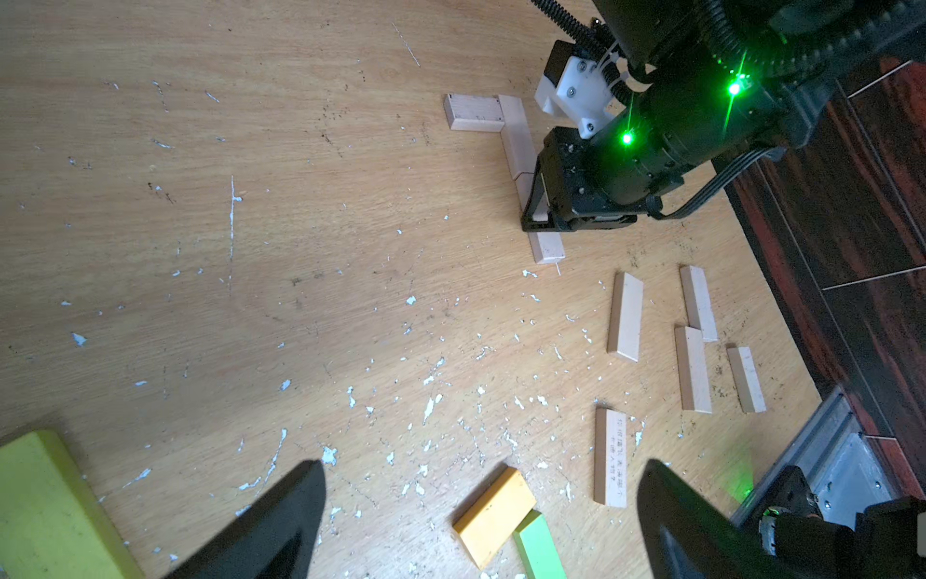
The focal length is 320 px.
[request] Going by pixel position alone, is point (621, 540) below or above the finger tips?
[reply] below
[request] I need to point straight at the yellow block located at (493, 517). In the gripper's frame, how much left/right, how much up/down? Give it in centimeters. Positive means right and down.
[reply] (1.4, 15.5)
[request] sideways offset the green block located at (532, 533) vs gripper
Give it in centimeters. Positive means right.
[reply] 4.4
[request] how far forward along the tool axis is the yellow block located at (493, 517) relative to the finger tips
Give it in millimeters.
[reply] 80
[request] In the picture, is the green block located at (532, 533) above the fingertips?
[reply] no
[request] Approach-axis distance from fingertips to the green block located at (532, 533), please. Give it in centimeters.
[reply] 8.1
